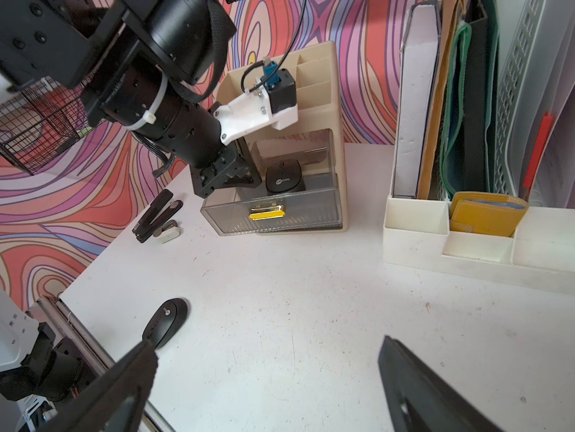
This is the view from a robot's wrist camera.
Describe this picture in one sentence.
A black robot arm reaches towards a small beige desktop organiser with a see-through drawer on a white desk.
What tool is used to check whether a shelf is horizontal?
A spirit level
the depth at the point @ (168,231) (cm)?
62.5 centimetres
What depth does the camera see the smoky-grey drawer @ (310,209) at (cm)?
31.0 centimetres
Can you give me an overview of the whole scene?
A white desk stands in front of a wall or backdrop with swirling pink, red and orange patterns. A black robot arm is over a beige organiser with an open smoky drawer, and a few small dark items lie on the left of the desk. On the right are upright files and folders behind a low white tray with compartments.
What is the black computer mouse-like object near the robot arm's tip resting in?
The see-through grey drawer
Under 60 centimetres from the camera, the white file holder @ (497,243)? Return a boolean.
True
